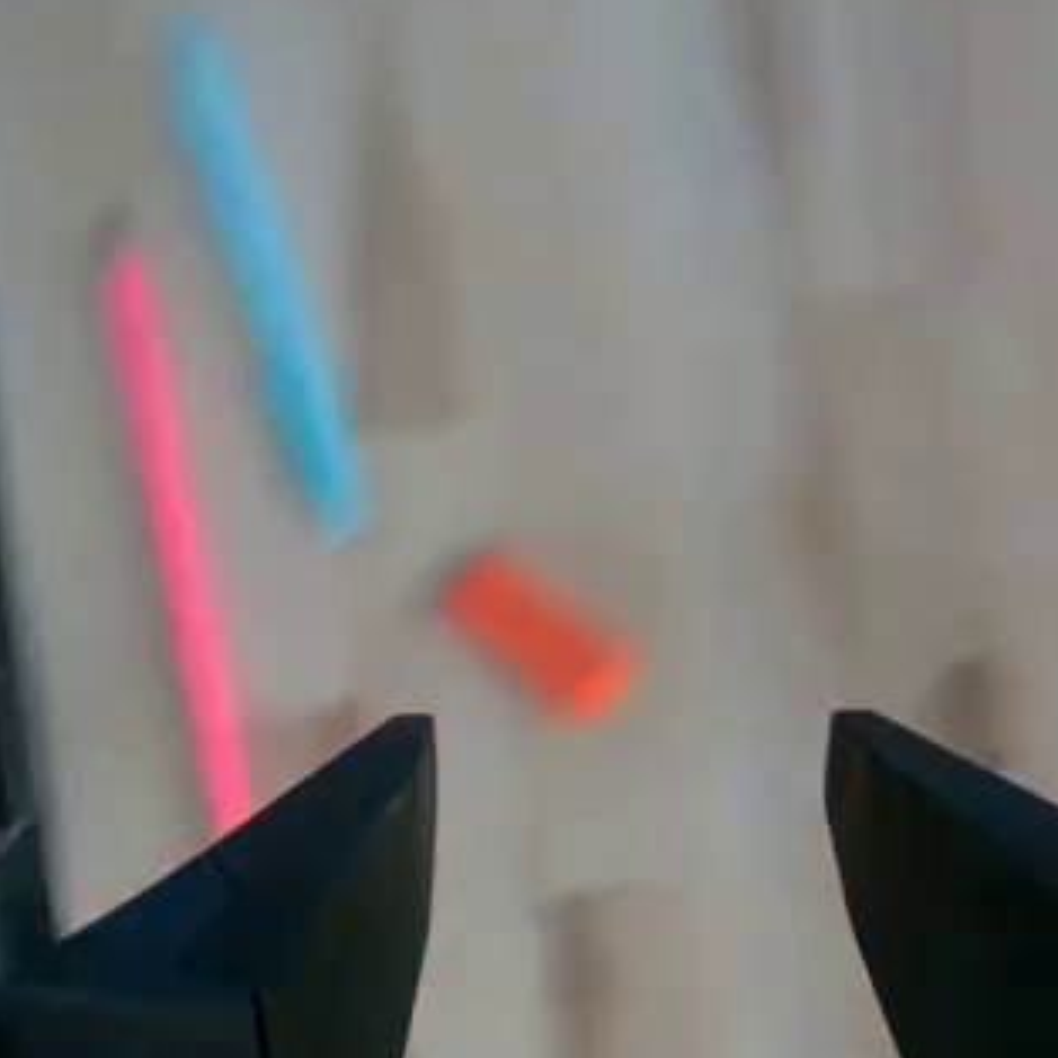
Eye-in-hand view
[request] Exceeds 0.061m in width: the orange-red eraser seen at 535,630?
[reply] no
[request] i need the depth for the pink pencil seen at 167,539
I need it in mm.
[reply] Roughly 295mm from the viewpoint.
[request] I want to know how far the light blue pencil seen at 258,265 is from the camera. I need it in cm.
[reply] Estimated at 29.1cm.
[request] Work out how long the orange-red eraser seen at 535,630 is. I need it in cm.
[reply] It's about 5.4cm long.
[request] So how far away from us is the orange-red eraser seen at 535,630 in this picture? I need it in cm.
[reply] The camera is 28.2cm from the orange-red eraser seen at 535,630.
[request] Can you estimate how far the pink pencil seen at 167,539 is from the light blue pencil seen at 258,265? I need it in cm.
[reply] Somewhere around 7.7cm.
